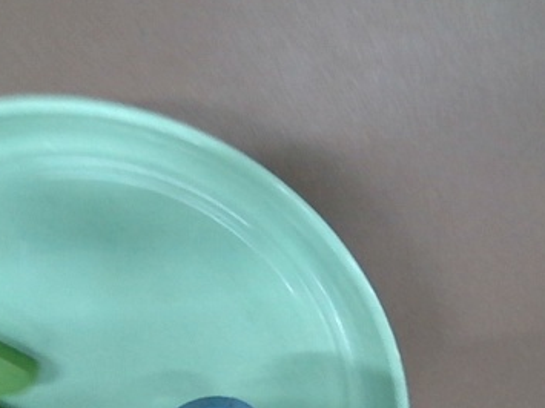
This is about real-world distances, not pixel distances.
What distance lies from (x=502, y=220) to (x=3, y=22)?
0.160 m

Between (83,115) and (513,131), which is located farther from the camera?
(513,131)

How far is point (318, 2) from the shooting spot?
0.575 ft

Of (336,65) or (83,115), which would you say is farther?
(336,65)

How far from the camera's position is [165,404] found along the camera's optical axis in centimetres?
18.5

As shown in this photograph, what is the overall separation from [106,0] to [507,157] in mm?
127

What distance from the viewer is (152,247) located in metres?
0.178

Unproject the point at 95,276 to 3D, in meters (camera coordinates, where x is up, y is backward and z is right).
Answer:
(-0.022, -0.179, -0.054)

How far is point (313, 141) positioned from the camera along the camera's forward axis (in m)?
0.180

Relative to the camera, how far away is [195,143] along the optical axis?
6.10 inches

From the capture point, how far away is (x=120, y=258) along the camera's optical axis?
0.179m

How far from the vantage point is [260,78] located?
0.177 meters

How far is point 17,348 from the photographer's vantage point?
181 millimetres

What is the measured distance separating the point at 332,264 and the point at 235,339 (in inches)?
1.68

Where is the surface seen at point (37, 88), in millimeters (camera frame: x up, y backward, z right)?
(34, -175, -69)

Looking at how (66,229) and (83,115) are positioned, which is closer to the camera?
(83,115)

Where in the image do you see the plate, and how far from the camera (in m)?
[263, 247], 0.176 m
